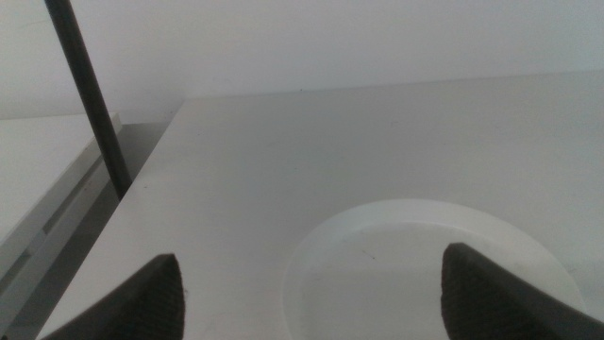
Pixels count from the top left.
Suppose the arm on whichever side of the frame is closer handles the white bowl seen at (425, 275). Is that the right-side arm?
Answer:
yes
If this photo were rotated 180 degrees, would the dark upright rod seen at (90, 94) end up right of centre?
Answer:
yes
